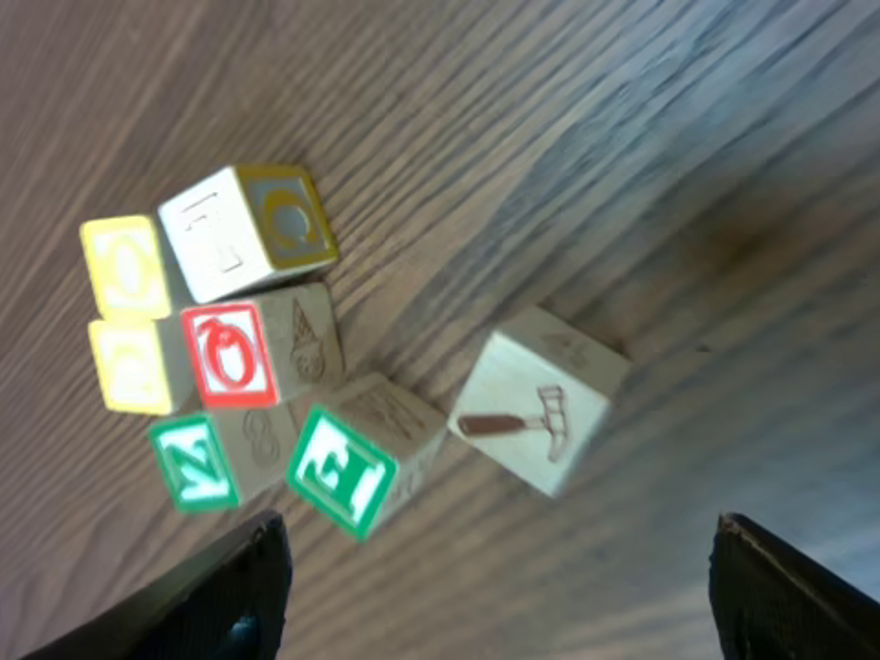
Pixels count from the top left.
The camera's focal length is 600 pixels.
Query: Sideways adjustment for the yellow block at (121,241)? Tell me briefly.
Result: Looks like 109 millimetres left.
Query: How far past the fingertips, in the pointing direction, is the pale block at (528,413)? Tell me briefly.
Result: 42 millimetres more.
Query: How far does the yellow block at (121,241) lie from the point of view of this shot? Tell me briefly.
Result: Looks like 170 millimetres.
Query: wrist view, fingers at the yellow block at (121,241), up or down? Tell me briefly.
Result: In the picture, up.
